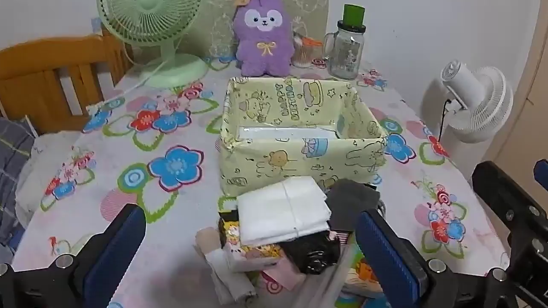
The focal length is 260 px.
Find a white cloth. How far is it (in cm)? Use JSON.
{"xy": [284, 210], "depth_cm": 24.4}
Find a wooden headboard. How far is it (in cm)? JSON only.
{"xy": [31, 58], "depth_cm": 62.1}
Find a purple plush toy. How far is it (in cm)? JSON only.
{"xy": [263, 30], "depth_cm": 57.3}
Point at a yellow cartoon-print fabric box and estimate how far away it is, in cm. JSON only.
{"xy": [251, 164], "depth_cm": 28.6}
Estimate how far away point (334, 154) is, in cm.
27.8
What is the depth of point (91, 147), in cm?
39.9
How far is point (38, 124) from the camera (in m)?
0.770
